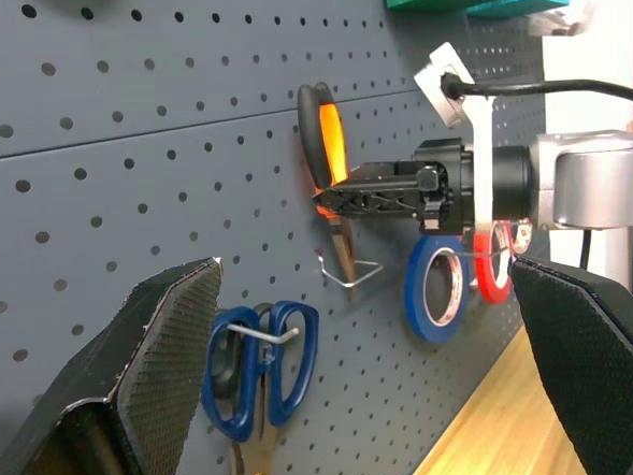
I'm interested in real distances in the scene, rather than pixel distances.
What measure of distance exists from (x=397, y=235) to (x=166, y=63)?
244 mm

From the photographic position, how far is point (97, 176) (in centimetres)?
21.5

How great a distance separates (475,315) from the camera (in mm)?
521

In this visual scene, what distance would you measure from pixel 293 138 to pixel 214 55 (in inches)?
3.09

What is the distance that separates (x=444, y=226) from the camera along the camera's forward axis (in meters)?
0.28

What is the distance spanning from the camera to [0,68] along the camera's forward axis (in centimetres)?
18.4

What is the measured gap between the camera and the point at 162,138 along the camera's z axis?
23.7cm

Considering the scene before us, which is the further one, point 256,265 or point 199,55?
point 256,265

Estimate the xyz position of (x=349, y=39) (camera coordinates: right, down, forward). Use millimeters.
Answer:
(27, -163, 342)

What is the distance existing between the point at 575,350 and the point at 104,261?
215 millimetres

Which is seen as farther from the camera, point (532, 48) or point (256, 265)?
point (532, 48)

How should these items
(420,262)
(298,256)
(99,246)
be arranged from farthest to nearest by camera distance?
(420,262)
(298,256)
(99,246)

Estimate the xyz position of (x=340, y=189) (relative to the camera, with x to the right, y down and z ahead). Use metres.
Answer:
(0.016, -0.032, 0.286)

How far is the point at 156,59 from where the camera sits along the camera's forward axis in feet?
0.76

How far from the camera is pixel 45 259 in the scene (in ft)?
0.66

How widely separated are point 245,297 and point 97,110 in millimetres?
144

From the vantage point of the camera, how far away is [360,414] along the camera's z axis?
39.3 cm

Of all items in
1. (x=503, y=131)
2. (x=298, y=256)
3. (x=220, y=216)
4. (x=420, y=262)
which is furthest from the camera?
(x=503, y=131)

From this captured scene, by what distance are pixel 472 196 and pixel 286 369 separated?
17.4cm

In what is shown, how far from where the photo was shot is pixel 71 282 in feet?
0.69

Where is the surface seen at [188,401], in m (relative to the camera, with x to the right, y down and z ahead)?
(-0.025, 0.032, 0.083)
